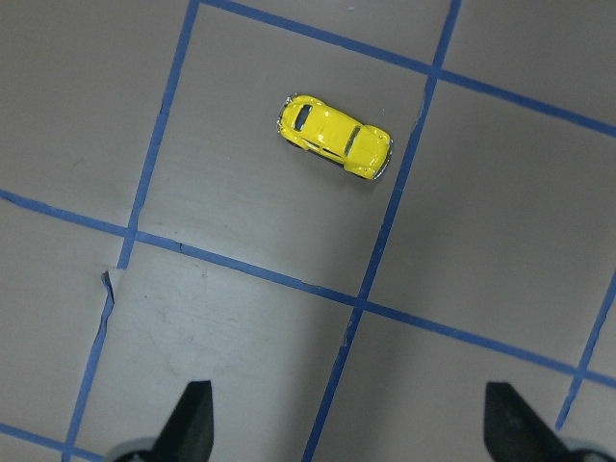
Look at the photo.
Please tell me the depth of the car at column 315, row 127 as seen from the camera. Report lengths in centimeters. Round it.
Roughly 41 centimeters.

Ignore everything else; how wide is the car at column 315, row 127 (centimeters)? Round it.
Roughly 4 centimeters.

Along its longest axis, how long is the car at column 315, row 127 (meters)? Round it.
Roughly 0.11 meters.

